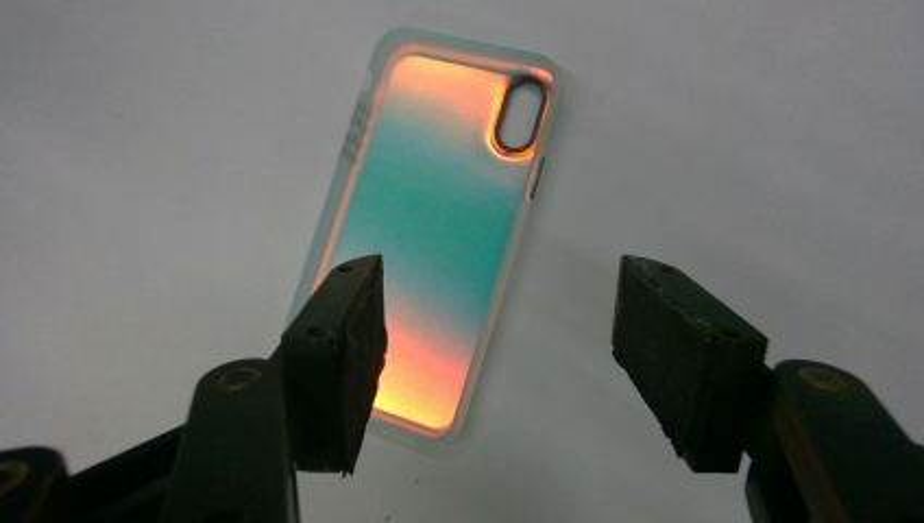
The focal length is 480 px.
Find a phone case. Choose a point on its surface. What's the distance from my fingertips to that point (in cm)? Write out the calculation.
Where the fingertips would meet: at (498, 288), depth: about 11.2 cm
Phone case: at (447, 229), depth: about 18.1 cm
Forward = object depth - fingertip depth = 18.1 - 11.2 = 6.9 cm
Right of the fingertips: about -1.4 cm
Down from the fingertips: about -1.8 cm
Total distance = sqrt(forward^2 + right^2 + down^2) = sqrt(6.9^2 + (-1.4)^2 + (-1.8)^2) = 7.3 cm
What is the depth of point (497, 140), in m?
0.181
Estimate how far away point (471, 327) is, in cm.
17.7
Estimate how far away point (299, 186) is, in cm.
19.1
